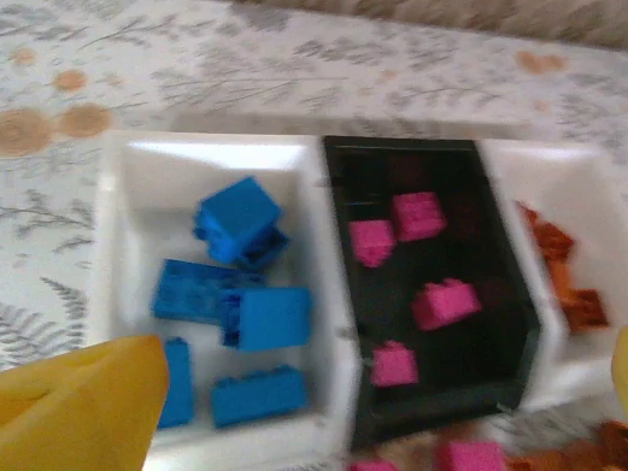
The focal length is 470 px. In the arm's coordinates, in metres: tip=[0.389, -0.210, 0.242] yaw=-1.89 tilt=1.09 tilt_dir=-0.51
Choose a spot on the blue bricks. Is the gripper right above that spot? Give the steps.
Blue bricks: at (240, 222)
Spot straight below the gripper: (263, 444)
Offset right in the picture: about -0.030 m
Offset up in the picture: about 0.112 m
Picture right, in the arm's axes = (cos(yaw), sin(yaw)) = (cos(-1.89), sin(-1.89)) = (-0.314, -0.949)
Picture up, in the arm's axes = (-sin(yaw), cos(yaw)) = (0.949, -0.314)
Move = offset right * picture right + offset up * picture up = -0.030 * (-0.314, -0.949) + 0.112 * (0.949, -0.314) = (0.116, -0.007) m
New position = tip + move = (0.389, -0.210) + (0.116, -0.007) = (0.505, -0.217) m
Length of the move = sqrt(0.116^2 + (-0.007)^2) = 0.116 m
Lined up (within 0.02 m)? 0.116 >= 0.02, so no
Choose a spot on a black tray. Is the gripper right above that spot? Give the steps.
Black tray: at (471, 195)
Spot straight below the gripper: (263, 444)
Offset right in the picture: about 0.122 m
Offset up in the picture: about 0.156 m
Picture right, in the arm's axes = (cos(yaw), sin(yaw)) = (cos(-1.89), sin(-1.89)) = (-0.314, -0.949)
Picture up, in the arm's axes = (-sin(yaw), cos(yaw)) = (0.949, -0.314)
Move = offset right * picture right + offset up * picture up = 0.122 * (-0.314, -0.949) + 0.156 * (0.949, -0.314) = (0.110, -0.165) m
New position = tip + move = (0.389, -0.210) + (0.110, -0.165) = (0.499, -0.375) m
Length of the move = sqrt(0.110^2 + (-0.165)^2) = 0.198 m
Lined up (within 0.02 m)? 0.198 >= 0.02, so no
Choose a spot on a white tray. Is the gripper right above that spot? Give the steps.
White tray: at (152, 176)
Spot straight below the gripper: (263, 444)
Offset right in the picture: about -0.087 m
Offset up in the picture: about 0.142 m
Picture right, in the arm's axes = (cos(yaw), sin(yaw)) = (cos(-1.89), sin(-1.89)) = (-0.314, -0.949)
Picture up, in the arm's axes = (-sin(yaw), cos(yaw)) = (0.949, -0.314)
Move = offset right * picture right + offset up * picture up = -0.087 * (-0.314, -0.949) + 0.142 * (0.949, -0.314) = (0.162, 0.038) m
New position = tip + move = (0.389, -0.210) + (0.162, 0.038) = (0.551, -0.172) m
Length of the move = sqrt(0.162^2 + 0.038^2) = 0.166 m
Lined up (within 0.02 m)? 0.166 >= 0.02, so no
